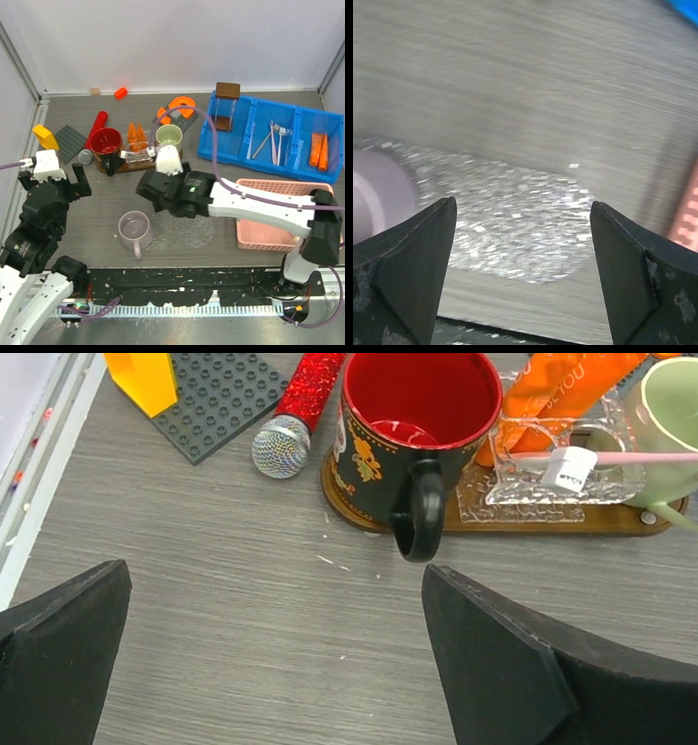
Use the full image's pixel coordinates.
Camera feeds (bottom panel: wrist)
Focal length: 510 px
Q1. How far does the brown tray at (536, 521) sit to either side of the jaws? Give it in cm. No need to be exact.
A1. right by 21 cm

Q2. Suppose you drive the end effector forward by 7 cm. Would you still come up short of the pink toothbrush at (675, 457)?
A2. yep

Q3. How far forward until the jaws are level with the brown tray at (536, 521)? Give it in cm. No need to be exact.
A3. 17 cm

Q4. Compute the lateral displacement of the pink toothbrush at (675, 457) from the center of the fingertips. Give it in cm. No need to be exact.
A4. right by 24 cm

